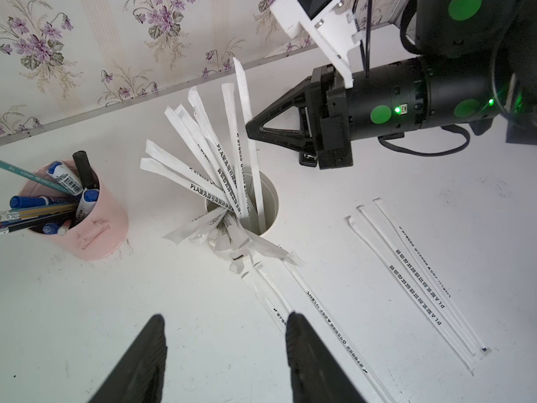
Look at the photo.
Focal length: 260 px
Input: From the wrist camera view, is the pen cup near 95,238 on the gripper's left side? Answer yes or no.
Output: yes
Input: Find the distance between the pen cup near 95,238 and the camera. I need it in millimeters.
Output: around 327 mm
